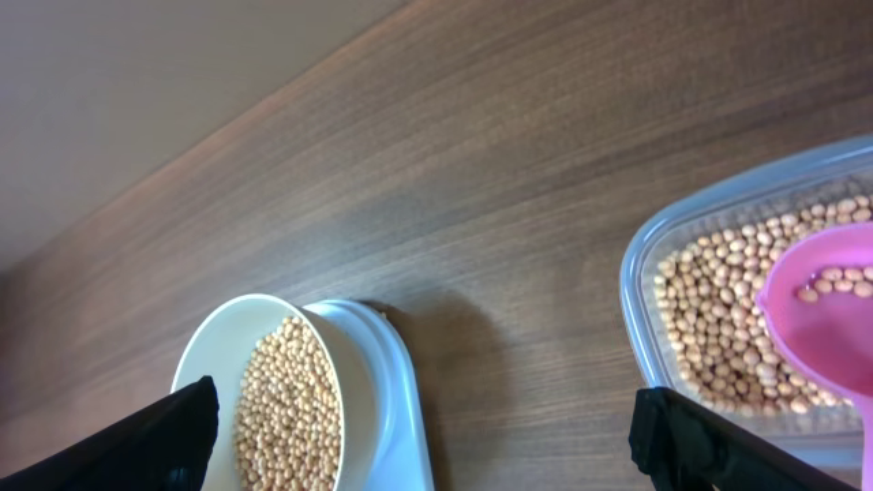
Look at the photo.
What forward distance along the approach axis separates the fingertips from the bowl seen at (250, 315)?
The bowl seen at (250, 315) is 20.0 cm ahead.
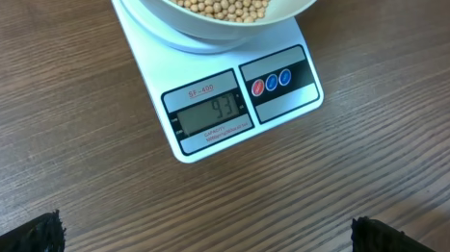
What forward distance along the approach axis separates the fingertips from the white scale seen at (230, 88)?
The white scale seen at (230, 88) is 18.4 cm ahead.
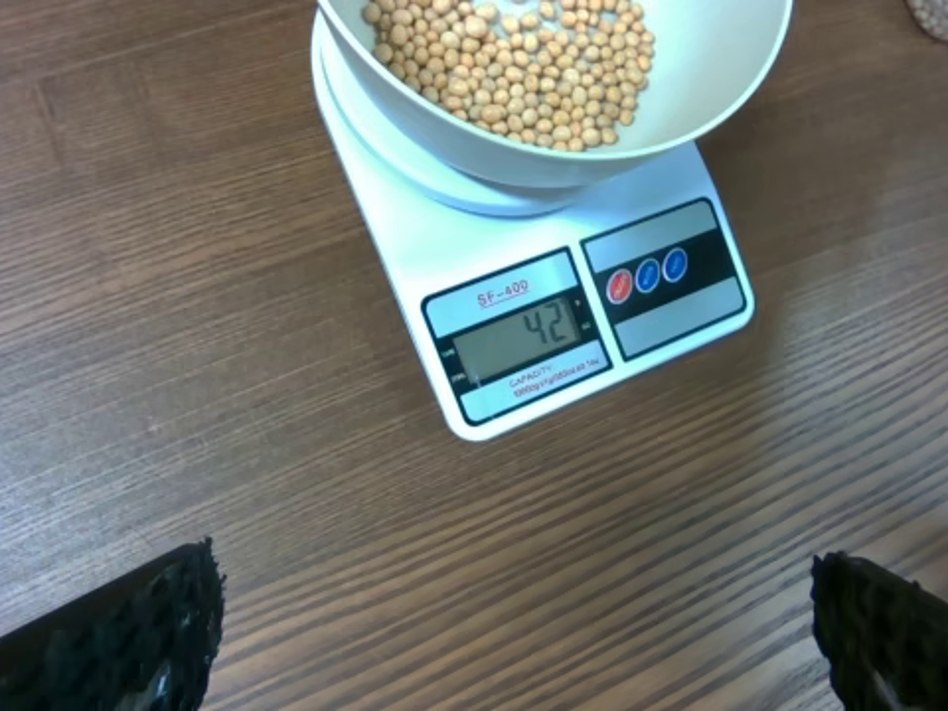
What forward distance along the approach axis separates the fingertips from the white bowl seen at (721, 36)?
The white bowl seen at (721, 36) is 20.0 cm ahead.
